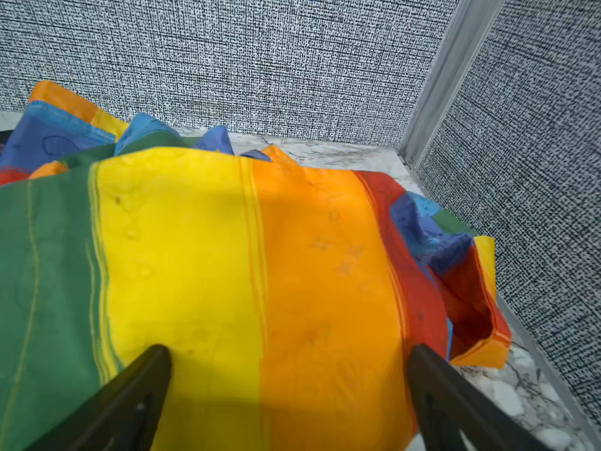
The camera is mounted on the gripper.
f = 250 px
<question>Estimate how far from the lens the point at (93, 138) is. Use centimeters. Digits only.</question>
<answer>19.3</answer>
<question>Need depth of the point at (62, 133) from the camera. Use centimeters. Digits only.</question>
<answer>17.5</answer>
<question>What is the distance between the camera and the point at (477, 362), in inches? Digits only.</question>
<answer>7.4</answer>
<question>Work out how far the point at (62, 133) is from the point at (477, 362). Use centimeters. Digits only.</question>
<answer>33.7</answer>
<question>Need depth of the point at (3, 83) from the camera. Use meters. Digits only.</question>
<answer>0.356</answer>
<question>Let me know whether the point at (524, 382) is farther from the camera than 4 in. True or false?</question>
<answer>true</answer>
